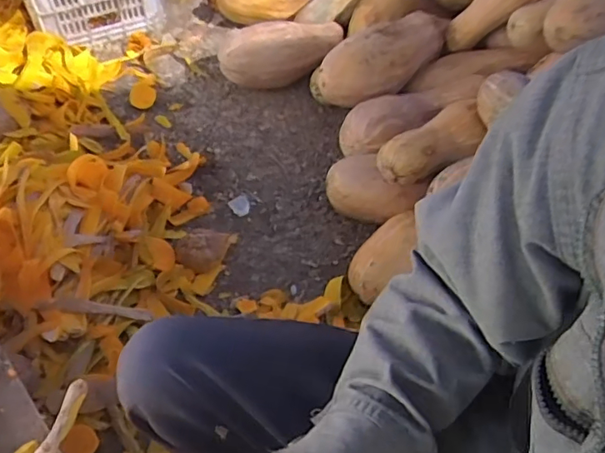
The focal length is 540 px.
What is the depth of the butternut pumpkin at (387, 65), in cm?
114.3
